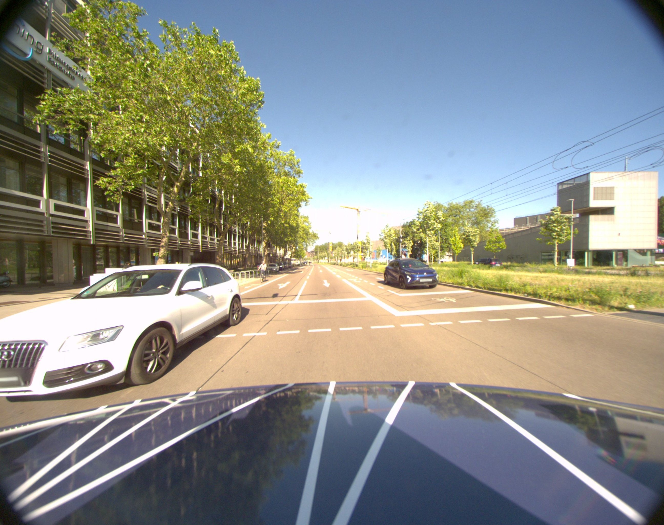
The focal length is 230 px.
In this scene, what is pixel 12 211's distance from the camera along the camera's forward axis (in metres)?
12.3

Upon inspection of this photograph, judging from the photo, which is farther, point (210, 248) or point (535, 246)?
point (535, 246)

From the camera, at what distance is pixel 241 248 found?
4720cm

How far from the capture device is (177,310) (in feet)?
12.6

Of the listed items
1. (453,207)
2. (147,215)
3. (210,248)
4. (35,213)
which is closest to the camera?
(35,213)

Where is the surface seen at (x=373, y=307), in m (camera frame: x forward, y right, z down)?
(8.39, 1.43, 1.51)

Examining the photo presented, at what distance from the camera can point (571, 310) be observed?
647 centimetres

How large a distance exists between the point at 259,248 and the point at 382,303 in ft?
191

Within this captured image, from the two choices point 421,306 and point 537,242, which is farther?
point 537,242

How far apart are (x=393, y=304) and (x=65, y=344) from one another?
8.17 meters

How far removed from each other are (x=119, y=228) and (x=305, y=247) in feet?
189

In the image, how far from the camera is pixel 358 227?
2093 inches

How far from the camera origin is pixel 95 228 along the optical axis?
622 inches

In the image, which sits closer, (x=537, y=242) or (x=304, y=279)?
(x=304, y=279)

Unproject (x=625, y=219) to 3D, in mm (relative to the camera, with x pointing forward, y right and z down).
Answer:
(32894, 41298, -6413)

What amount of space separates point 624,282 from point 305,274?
82.3 ft

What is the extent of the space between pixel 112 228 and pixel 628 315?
87.5 ft

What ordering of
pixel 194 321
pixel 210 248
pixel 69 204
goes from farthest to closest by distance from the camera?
pixel 210 248, pixel 69 204, pixel 194 321

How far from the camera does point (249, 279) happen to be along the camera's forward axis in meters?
24.1

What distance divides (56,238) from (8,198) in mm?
2885

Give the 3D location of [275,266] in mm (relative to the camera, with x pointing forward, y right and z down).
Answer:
(39209, -9727, 224)

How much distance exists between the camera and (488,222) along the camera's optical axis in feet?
242

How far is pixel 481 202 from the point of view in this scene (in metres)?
76.4
